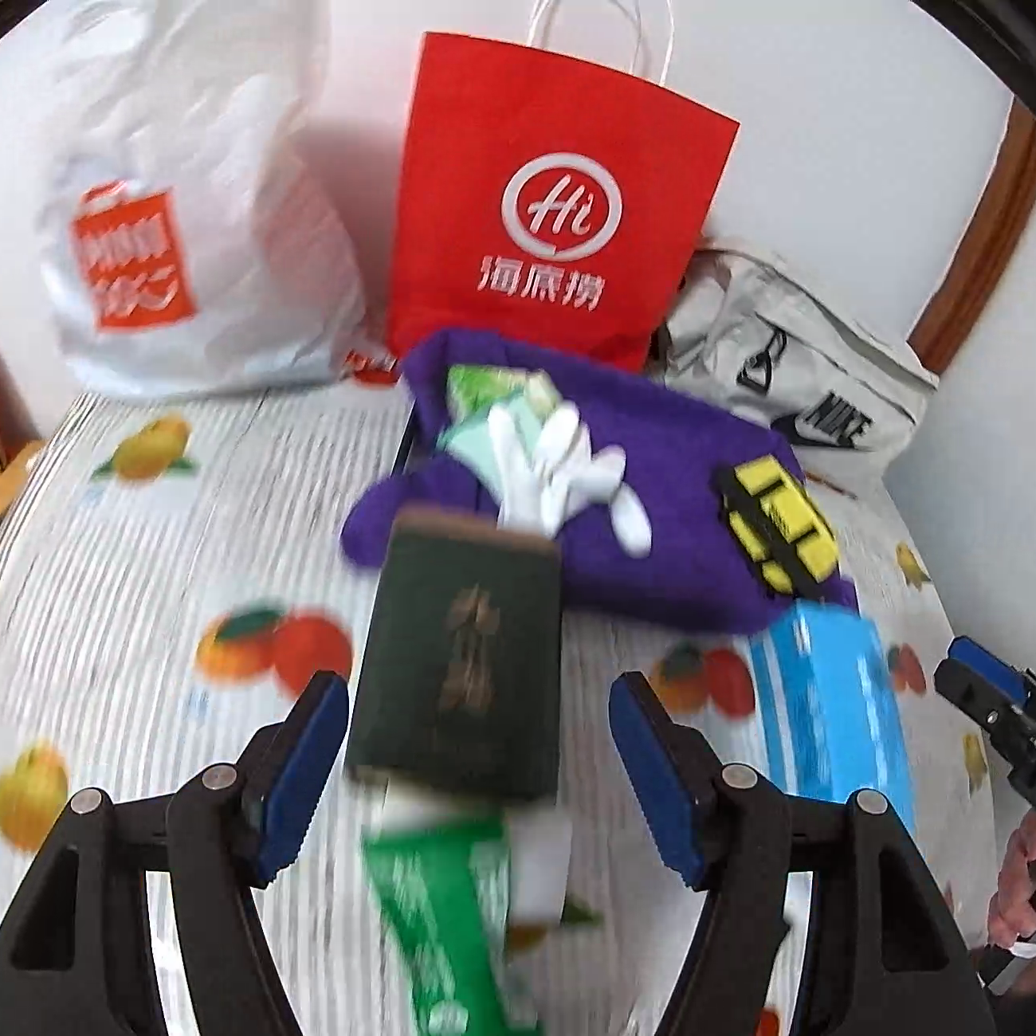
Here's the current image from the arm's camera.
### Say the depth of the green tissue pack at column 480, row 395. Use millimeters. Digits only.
321

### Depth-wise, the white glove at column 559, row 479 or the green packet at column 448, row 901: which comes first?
green packet

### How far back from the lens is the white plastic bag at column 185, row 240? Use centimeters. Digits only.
19.1

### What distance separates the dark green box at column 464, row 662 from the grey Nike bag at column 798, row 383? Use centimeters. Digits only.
39.1

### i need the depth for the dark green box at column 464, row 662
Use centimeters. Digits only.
18.3

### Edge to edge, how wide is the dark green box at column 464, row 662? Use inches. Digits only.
3.0

